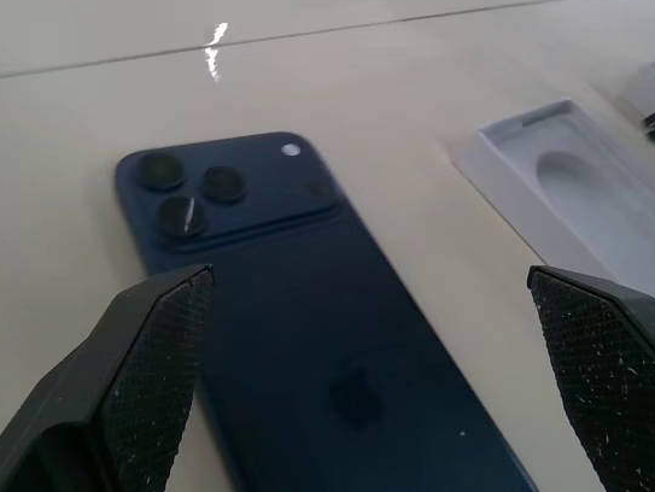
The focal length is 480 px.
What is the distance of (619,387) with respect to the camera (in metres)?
0.072

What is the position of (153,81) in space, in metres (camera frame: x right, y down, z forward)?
(-0.077, -0.073, 0.209)

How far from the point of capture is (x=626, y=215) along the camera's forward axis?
0.897 feet

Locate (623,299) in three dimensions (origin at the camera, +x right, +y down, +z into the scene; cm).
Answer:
(4.7, 0.9, 7.5)

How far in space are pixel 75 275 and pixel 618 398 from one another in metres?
0.147

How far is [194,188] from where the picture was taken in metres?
0.172

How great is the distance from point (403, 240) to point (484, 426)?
0.262 ft

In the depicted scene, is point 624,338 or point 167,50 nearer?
point 624,338

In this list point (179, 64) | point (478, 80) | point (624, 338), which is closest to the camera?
point (624, 338)

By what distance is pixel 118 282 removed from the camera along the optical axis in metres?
0.151

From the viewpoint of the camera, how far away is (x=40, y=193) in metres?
0.162

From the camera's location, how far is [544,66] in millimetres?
350

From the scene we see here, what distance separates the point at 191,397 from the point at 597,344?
7.3 centimetres

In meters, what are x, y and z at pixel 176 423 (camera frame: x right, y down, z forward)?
(-0.026, 0.031, 0.082)

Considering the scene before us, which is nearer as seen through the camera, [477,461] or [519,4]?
[477,461]

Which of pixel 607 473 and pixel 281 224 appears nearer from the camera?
pixel 607 473

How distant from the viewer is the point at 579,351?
0.085 meters

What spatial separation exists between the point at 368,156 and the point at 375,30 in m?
0.118

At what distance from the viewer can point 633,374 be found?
69mm

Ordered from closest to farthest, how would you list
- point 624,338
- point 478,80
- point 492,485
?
point 624,338 < point 492,485 < point 478,80

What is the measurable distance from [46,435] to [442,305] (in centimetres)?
15.6

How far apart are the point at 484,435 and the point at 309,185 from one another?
4.38 inches

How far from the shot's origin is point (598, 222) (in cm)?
26.4
